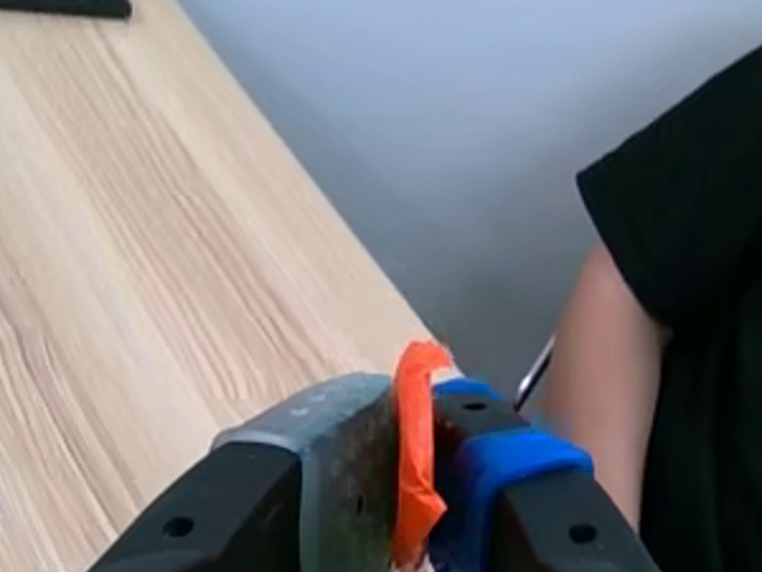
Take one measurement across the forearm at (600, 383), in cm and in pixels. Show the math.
True span ≈ 8.0 cm
Endpoints: (549, 375), (656, 392)
Span in the image = sqrt((656 - 549)^2 + (392 - 375)^2) = 108 px
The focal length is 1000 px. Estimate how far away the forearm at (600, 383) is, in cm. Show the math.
Distance = focal length * true span / span in the image = 1000 * 8.0 / 108 = 74.1 cm
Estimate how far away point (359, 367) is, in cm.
54.9
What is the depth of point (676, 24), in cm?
81.7
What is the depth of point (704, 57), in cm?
83.4
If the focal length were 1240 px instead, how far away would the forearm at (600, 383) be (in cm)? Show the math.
Distance = focal length * true span / span in the image = 1240 * 8.0 / 108 = 91.9 cm
